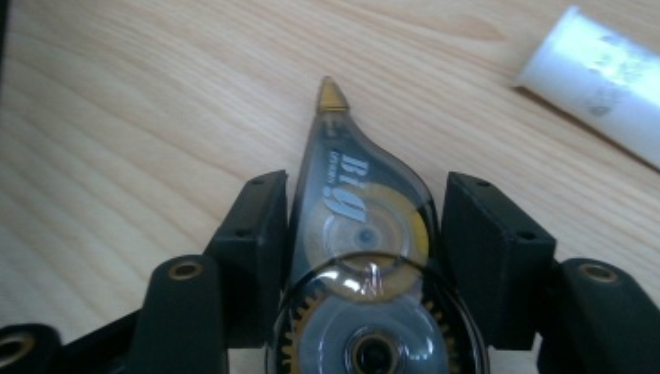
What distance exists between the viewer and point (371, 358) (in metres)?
0.08

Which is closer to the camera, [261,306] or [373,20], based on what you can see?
[261,306]

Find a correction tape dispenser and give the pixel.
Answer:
(366,270)

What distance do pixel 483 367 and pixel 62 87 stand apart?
150 mm

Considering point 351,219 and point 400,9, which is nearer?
point 351,219

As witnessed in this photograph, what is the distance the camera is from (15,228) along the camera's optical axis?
11.1 centimetres

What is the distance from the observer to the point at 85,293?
0.10 m

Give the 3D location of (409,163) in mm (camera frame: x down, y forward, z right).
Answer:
(-7, 120, 24)

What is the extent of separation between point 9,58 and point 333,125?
12.3cm

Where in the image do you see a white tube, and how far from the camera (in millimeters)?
[626,71], 107 millimeters

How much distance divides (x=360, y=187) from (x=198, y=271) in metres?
0.04

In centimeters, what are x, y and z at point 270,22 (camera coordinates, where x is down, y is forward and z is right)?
(-6.0, 14.4, -2.2)

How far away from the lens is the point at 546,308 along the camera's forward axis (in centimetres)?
6.7

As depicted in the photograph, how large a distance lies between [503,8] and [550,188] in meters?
0.07

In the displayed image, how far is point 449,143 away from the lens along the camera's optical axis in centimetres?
12.3

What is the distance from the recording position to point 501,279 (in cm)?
6.9

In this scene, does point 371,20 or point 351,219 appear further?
point 371,20

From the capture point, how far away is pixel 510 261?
68 mm

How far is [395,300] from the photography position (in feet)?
0.26
